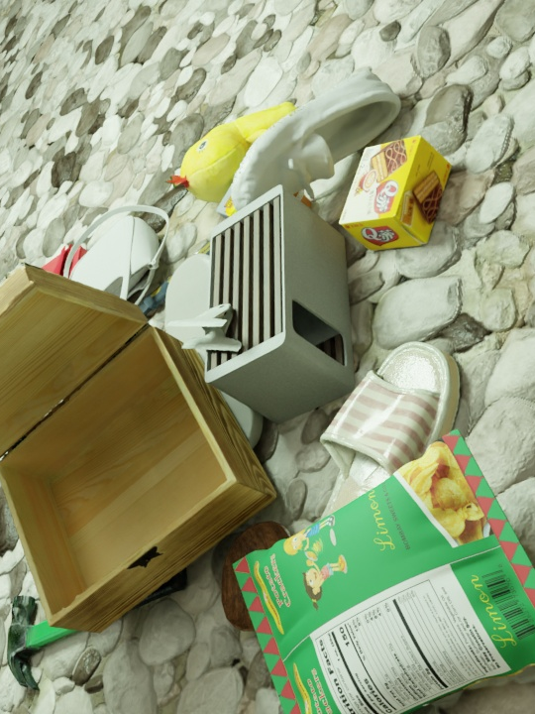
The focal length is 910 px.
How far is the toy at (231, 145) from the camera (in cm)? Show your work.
Endpoints: (285, 101), (206, 202)
Actual span ≈ 18.2 cm
Span in the image = √((285 - 206)² + (202 - 101)²) = 128 px
Depth = focal length × actual span / span in the image = 910 × 18.2 / 128 = 129.4 cm
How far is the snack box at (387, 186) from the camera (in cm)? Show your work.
Endpoints: (415, 136), (377, 250)
Actual span ≈ 13.5 cm
Span in the image = √((415 - 377)² + (250 - 136)²) = 120 px
Depth = focal length × actual span / span in the image = 910 × 13.5 / 120 = 102.4 cm
